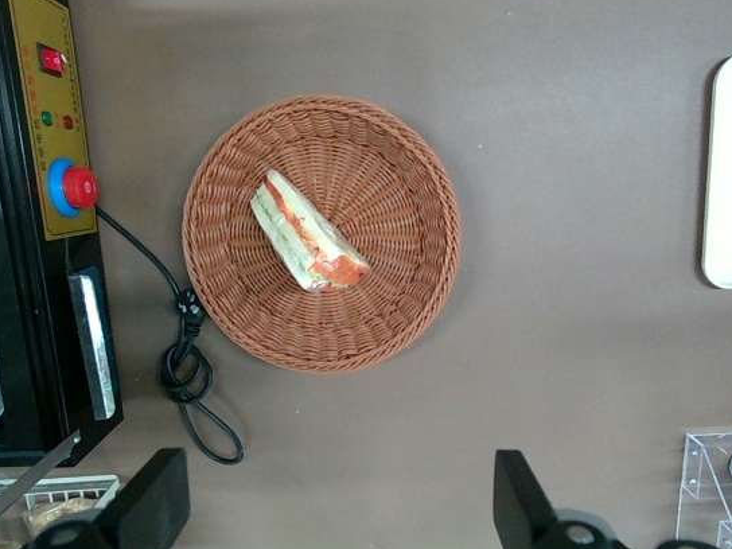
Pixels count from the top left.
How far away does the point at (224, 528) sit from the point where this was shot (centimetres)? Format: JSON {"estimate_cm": 67.7}
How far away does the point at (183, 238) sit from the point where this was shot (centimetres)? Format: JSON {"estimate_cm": 55.5}
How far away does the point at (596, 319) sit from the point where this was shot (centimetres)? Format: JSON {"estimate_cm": 62.3}
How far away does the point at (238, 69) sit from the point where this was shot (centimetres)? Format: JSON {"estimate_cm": 57.8}
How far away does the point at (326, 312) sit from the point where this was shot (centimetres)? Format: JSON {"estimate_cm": 61.0}
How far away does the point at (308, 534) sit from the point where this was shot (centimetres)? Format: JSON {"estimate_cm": 67.8}
